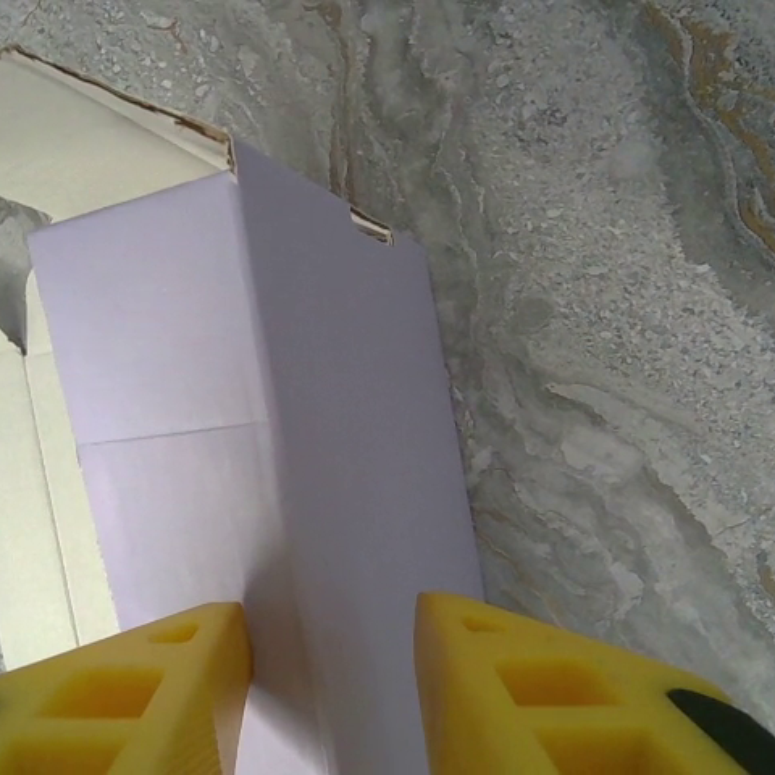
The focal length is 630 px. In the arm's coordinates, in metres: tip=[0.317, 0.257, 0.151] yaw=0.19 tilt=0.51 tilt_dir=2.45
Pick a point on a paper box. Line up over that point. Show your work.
Paper box: at (259, 372)
Where the gripper would land: (337, 618)
Offset right in the picture ≈ -0.008 m
Offset up in the picture ≈ 0.038 m
Picture right, in the arm's axes = (cos(yaw), sin(yaw)) = (cos(0.19), sin(0.19)) = (0.982, 0.189)
Picture up, in the arm's axes = (-sin(yaw), cos(yaw)) = (-0.189, 0.982)
Move = offset right × picture right + offset up × picture up = -0.008 × (0.982, 0.189) + 0.038 × (-0.189, 0.982) = (-0.015, 0.036) m
Goal = tip + move = (0.317, 0.257) + (-0.015, 0.036) = (0.302, 0.293) m
Distance to move = √((-0.015)² + 0.036²) = 0.039 m
Lined up before the move (within 0.02 m)? 0.039 ≥ 0.02, so no
